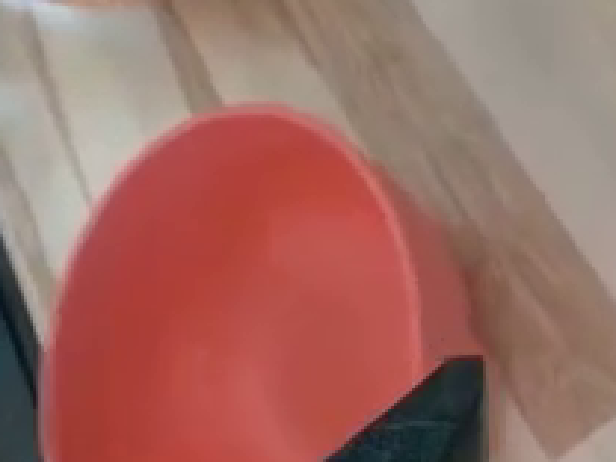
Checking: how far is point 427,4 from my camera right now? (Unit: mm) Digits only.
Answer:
347
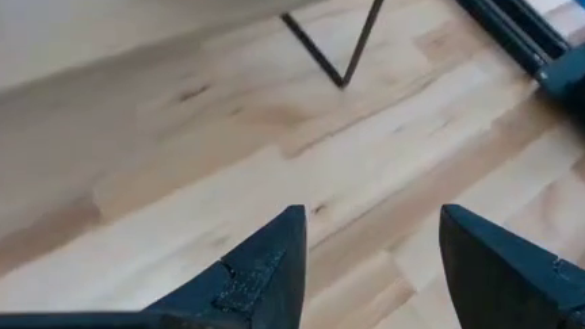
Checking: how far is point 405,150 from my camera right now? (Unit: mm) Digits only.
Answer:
435
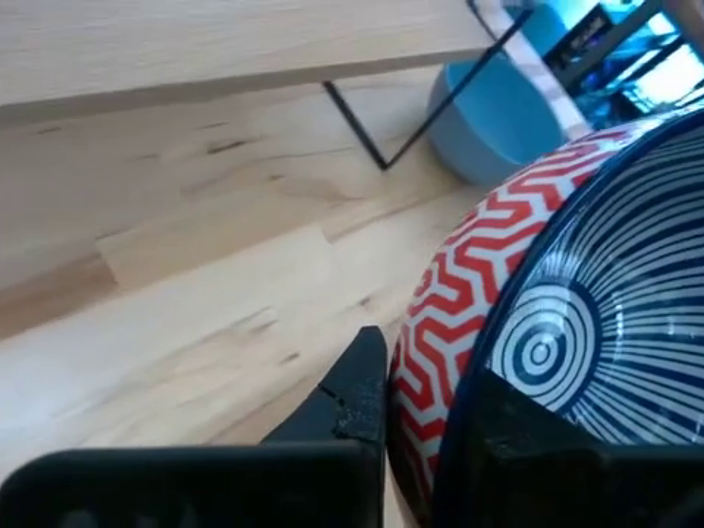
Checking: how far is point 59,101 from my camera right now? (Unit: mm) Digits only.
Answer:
164
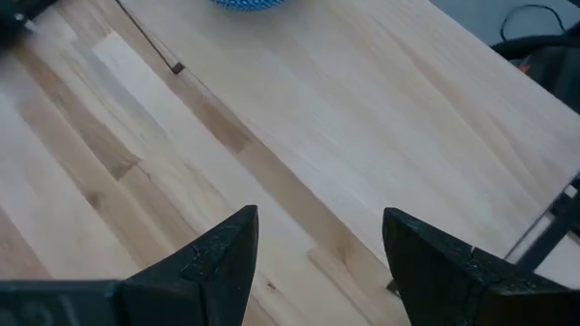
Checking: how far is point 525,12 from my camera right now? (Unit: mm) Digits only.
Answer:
1238
